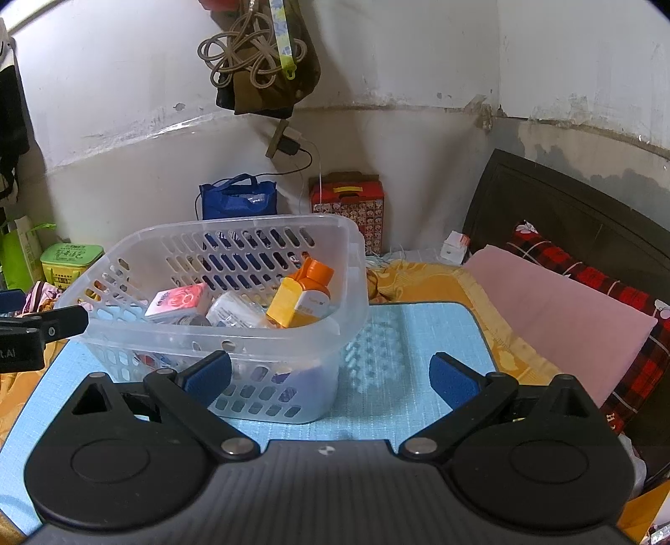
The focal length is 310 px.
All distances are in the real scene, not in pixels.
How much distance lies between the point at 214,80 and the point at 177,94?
25.5 centimetres

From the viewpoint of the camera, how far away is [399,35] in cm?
84.2

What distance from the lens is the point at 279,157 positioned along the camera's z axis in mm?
1004

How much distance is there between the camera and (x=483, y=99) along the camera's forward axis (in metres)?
1.005

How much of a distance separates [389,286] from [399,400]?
0.645 m

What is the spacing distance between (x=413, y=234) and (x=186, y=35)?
1181 millimetres

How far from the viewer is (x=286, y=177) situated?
41.50 inches

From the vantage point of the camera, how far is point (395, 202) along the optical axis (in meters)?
1.188

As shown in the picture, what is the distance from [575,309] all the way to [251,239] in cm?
71.9

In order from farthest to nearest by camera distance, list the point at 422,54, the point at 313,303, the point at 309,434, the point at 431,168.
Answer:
the point at 431,168
the point at 422,54
the point at 313,303
the point at 309,434

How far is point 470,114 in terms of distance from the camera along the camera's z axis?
103.4 centimetres

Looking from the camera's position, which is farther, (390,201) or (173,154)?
(390,201)

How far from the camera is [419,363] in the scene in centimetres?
31.5

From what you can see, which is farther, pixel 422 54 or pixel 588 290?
pixel 422 54

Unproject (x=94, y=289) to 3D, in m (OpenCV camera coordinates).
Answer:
(-0.260, 0.009, 0.268)

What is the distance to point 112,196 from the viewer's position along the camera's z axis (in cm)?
92.8

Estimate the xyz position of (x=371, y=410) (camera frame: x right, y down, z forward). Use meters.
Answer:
(0.037, 0.121, 0.273)
